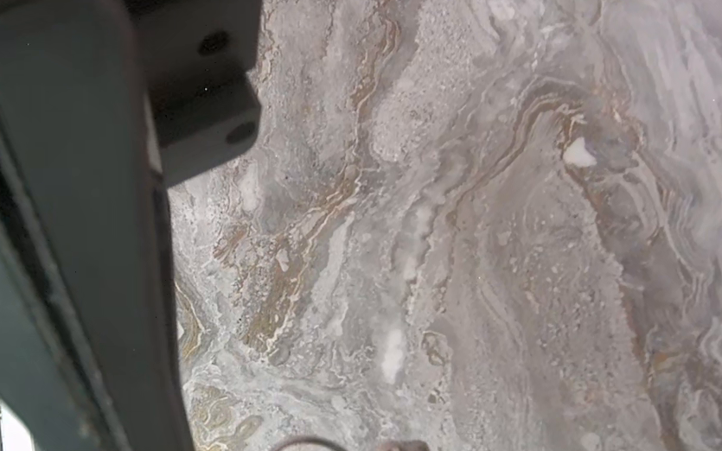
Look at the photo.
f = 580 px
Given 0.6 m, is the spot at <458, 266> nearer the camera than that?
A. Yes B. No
A.
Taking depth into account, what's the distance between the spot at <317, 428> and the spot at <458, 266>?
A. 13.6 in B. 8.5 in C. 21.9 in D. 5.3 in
D.
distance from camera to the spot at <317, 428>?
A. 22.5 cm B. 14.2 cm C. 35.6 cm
C.
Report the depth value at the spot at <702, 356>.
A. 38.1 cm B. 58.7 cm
A.
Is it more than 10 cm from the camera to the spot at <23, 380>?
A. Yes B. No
B.
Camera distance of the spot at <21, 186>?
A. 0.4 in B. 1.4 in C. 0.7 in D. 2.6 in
D.
